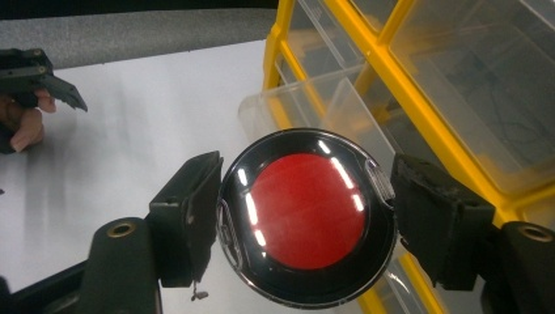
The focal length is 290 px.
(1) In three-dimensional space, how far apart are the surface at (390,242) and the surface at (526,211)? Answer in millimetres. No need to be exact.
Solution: ~108 millimetres
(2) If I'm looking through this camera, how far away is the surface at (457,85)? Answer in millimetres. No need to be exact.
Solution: Estimated at 154 millimetres.
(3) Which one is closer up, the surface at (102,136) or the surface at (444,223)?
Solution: The surface at (444,223) is nearer the lens.
